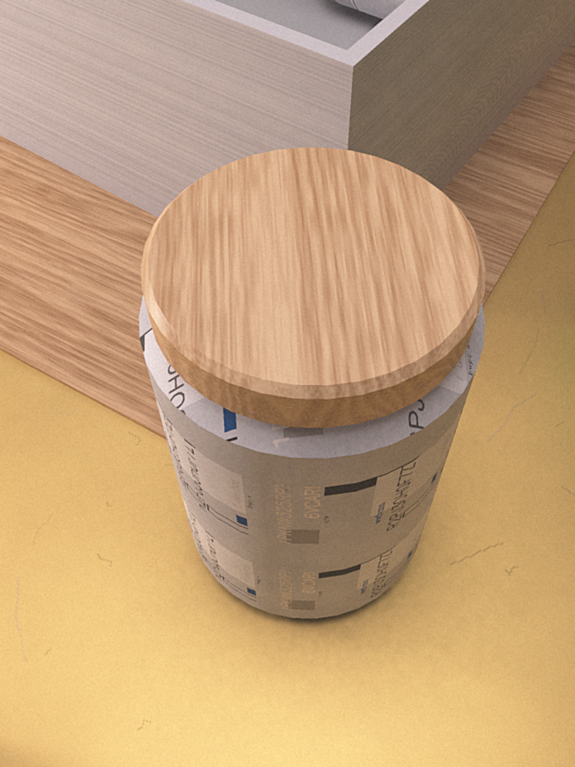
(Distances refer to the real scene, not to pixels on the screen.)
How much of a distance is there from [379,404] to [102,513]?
0.163 meters

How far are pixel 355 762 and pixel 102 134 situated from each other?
288 mm

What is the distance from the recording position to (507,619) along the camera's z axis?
0.856 ft

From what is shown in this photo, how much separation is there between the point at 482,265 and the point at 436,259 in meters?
0.011

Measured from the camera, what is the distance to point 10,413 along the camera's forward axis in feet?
1.024

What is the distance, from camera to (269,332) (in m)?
0.159

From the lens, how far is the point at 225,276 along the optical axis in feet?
0.553

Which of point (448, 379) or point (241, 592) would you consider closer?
point (448, 379)

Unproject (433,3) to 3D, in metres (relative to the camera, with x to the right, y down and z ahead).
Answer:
(0.052, -0.137, 0.270)

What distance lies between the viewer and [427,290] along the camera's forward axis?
165 millimetres

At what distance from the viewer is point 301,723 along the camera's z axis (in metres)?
0.242

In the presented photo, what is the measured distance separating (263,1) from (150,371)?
398 mm

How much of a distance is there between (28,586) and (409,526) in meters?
0.141

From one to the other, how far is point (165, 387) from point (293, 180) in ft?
0.200

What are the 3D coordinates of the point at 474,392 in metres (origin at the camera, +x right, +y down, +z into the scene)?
(0.079, 0.004, 0.316)

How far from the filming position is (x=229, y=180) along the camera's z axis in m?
0.187

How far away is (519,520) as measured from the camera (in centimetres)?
28.2

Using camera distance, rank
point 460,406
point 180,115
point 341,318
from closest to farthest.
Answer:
point 341,318, point 460,406, point 180,115

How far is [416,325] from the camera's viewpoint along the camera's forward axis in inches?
6.29

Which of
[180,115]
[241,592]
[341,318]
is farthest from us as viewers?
[180,115]

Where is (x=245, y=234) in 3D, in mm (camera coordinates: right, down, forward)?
(-10, -35, 176)

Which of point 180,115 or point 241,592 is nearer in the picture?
point 241,592
